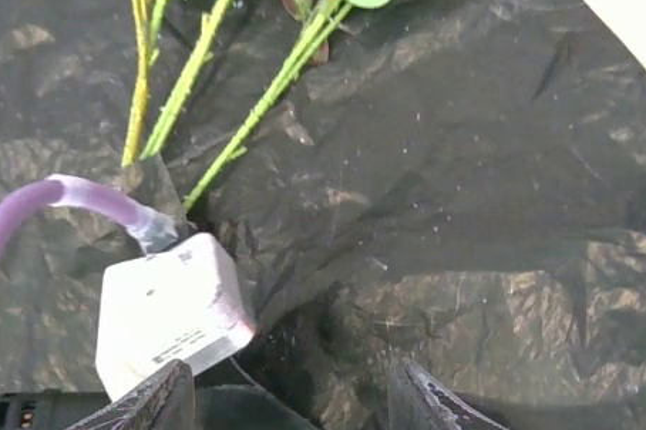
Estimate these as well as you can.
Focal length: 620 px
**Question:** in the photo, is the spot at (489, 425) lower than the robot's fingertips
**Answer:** yes

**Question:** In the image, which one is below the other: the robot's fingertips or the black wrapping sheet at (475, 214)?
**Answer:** the robot's fingertips

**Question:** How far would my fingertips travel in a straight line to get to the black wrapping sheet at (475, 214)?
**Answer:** approximately 236 mm

